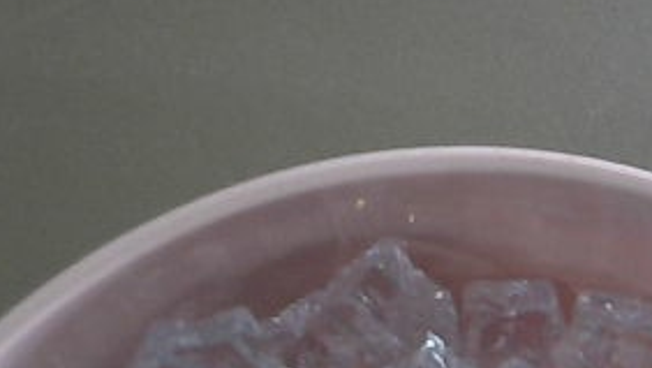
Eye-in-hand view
- Would the gripper, opening to 9 millimetres, be wide enough for the ice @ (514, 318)? Format: JSON
- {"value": false}
- Give the horizontal direction the ice has to move in to be centred in the image. Format: JSON
- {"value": "left"}
